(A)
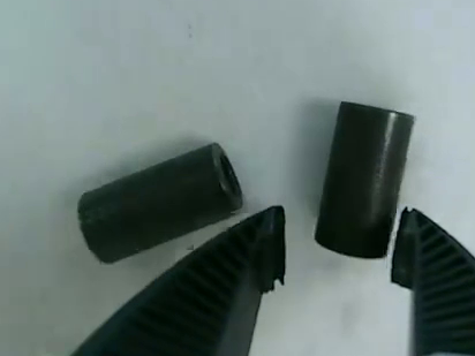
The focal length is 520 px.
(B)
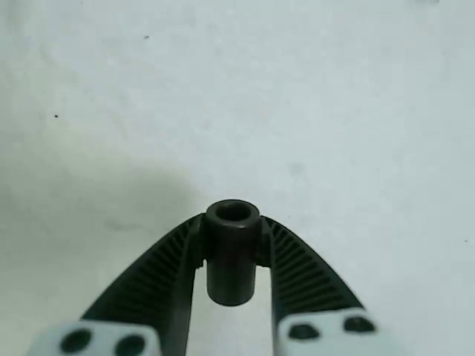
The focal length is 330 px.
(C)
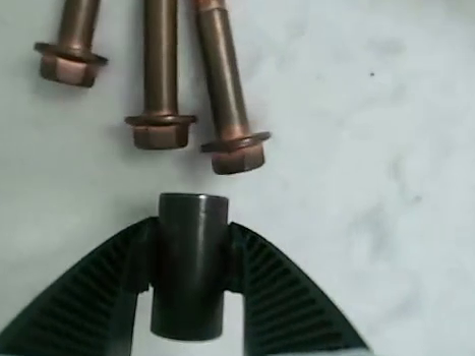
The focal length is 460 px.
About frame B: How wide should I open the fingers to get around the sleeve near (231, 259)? Approximately 0.8 inches
